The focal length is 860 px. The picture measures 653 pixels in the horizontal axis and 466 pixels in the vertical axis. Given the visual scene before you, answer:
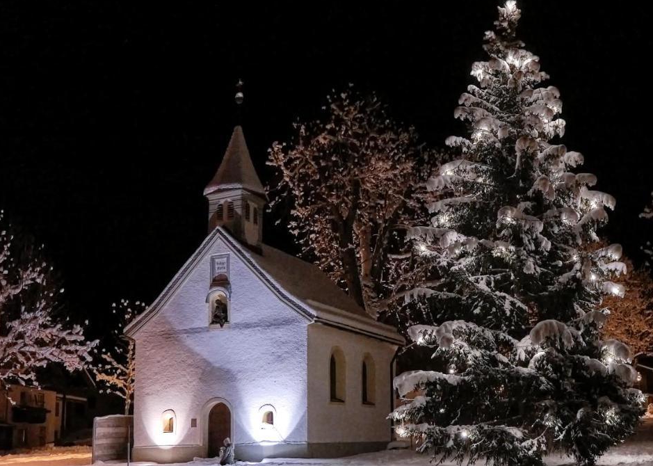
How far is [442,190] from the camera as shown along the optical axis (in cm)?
2377

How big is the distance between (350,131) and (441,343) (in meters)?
18.6

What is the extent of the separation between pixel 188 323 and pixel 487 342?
13972 mm

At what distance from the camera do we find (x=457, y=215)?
2247 centimetres

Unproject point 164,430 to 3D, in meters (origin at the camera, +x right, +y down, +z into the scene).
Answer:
(-5.82, 7.13, 31.14)

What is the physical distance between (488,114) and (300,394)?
11719mm

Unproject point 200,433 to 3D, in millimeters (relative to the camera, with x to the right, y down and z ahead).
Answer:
(-4406, 7036, 30254)

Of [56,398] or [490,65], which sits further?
[56,398]

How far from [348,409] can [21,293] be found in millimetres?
23703

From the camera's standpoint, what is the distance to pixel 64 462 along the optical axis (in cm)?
3536

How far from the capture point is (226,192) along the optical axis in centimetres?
3330

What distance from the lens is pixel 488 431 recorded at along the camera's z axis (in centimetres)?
2016

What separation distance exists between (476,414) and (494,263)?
385cm

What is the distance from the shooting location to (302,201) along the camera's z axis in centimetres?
3841

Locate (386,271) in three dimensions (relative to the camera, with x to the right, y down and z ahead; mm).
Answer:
(2844, 1834, 40696)

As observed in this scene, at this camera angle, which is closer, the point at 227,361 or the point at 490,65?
the point at 490,65

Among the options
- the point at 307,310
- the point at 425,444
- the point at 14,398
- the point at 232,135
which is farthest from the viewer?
the point at 14,398

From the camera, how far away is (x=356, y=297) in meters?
38.0

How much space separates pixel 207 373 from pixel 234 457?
3626mm

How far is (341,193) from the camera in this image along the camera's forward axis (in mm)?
37517

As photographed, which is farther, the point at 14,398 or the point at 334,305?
the point at 14,398

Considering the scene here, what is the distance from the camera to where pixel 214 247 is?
31.7 m

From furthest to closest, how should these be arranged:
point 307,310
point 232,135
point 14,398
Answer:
point 14,398, point 232,135, point 307,310
